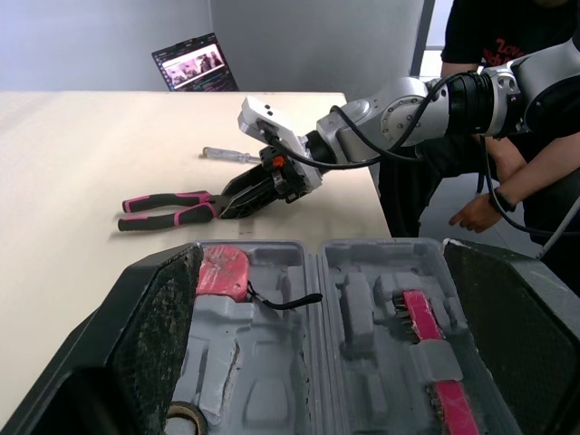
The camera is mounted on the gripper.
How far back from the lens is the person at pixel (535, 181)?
around 769 millimetres
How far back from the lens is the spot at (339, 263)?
around 319 millimetres
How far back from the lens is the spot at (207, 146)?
around 507 millimetres
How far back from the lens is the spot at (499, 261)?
around 76 millimetres
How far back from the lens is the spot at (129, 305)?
around 63 millimetres
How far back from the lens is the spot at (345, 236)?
around 359 millimetres
